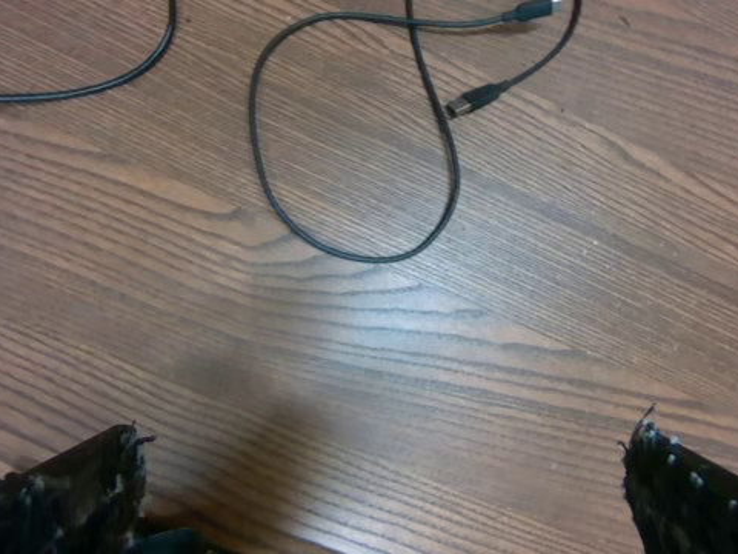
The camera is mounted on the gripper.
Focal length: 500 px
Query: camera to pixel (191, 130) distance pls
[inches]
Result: 13.5
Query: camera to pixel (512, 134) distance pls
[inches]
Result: 14.3
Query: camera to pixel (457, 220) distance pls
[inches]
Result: 13.9
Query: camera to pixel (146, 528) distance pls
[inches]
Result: 11.6
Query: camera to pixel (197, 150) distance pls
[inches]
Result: 13.4
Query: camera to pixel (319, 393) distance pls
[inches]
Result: 13.2
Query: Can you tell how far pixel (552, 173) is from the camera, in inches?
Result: 14.3
